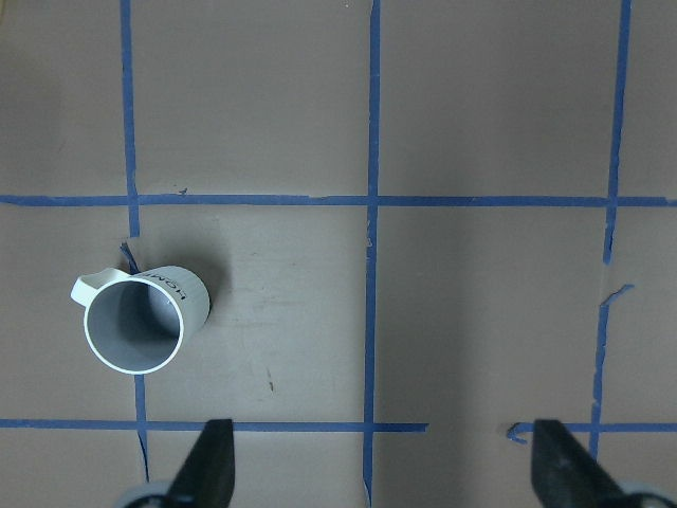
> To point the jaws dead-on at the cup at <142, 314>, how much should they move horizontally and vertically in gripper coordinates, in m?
0.217 m to the left, then 0.041 m down
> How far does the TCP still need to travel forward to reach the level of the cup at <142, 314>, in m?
0.334 m
